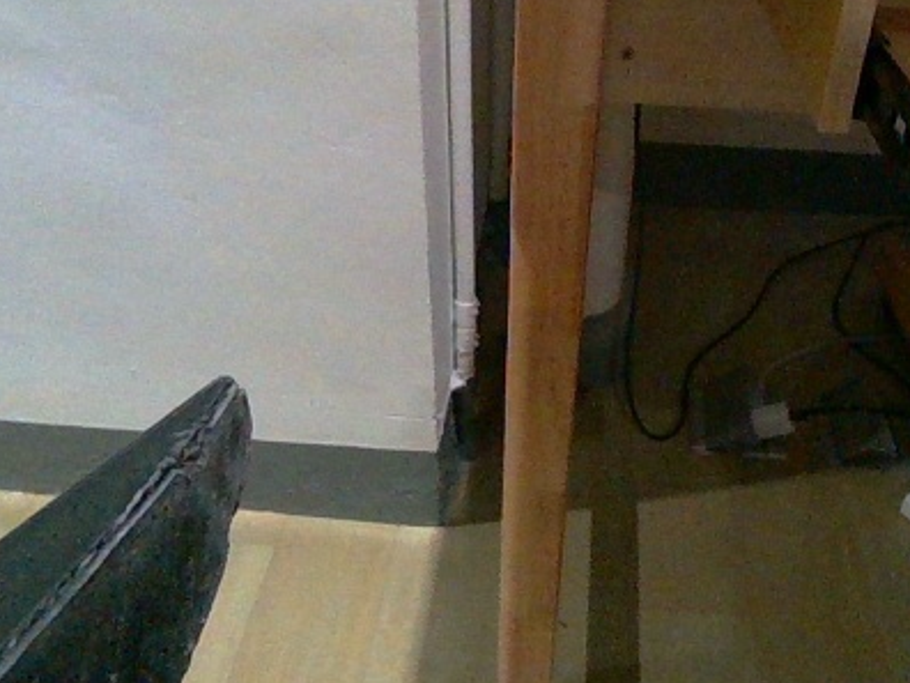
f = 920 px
**How far forward is the desk leg @ [554, 352], measured from the fingertips along where the gripper points?**
About 296 millimetres.

